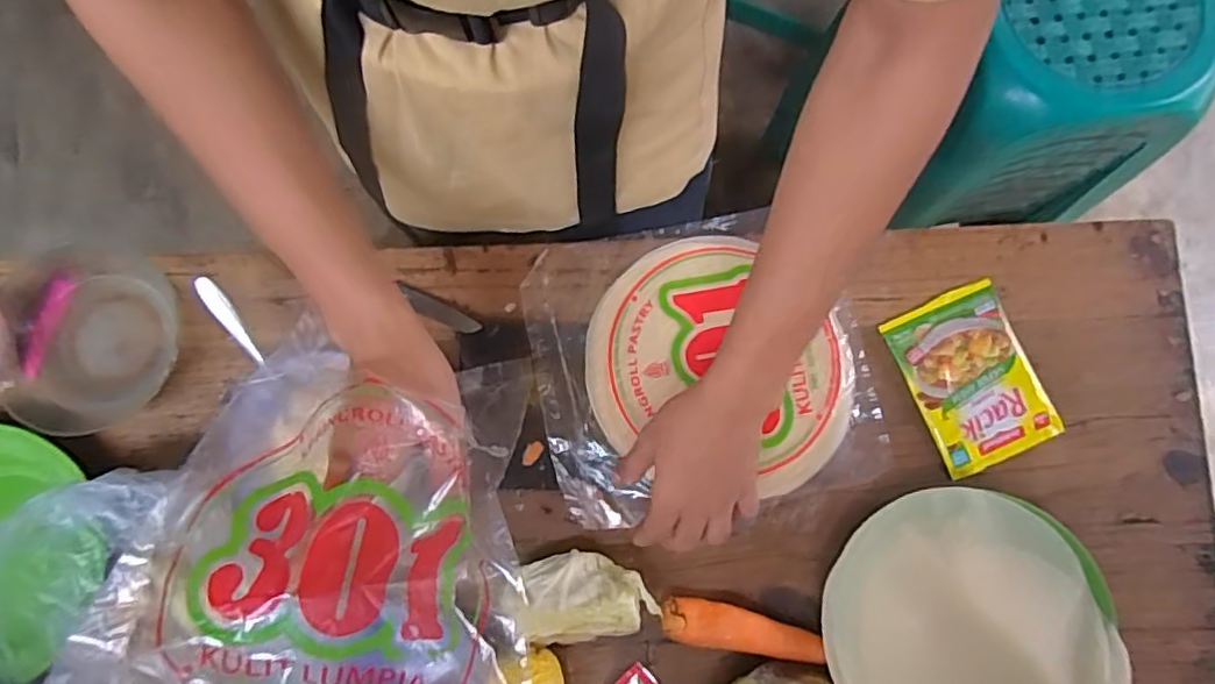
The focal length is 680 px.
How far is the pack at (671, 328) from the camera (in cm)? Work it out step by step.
Opposite edges: (540, 408), (864, 349)
True size ≈ 28.6 cm
Size in the image = √((864 - 540)² + (408 - 349)²) = 329 px
Distance from the camera = focal length · true size / size in the image = 680 · 28.6 / 329 = 59.1 cm
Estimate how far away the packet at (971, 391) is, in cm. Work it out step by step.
Opposite edges: (931, 298), (1011, 457)
True size ≈ 15.2 cm
Size in the image = √((1011 - 931)² + (457 - 298)²) = 178 px
Distance from the camera = focal length · true size / size in the image = 680 · 15.2 / 178 = 58.1 cm
